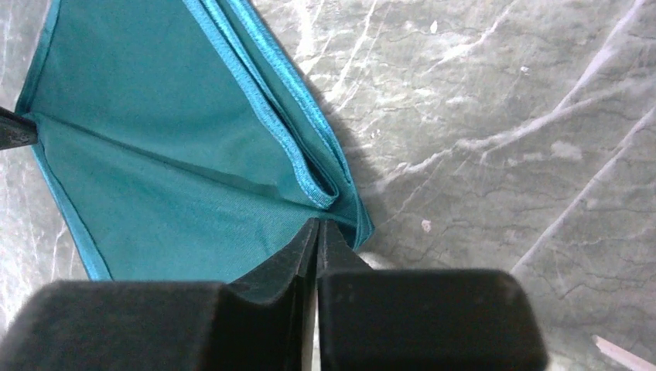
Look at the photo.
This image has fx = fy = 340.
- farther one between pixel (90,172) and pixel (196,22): Pixel (90,172)
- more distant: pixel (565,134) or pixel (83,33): Pixel (83,33)
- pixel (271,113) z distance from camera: 16 cm
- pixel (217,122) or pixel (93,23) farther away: Pixel (93,23)
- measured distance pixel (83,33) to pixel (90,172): 10 cm
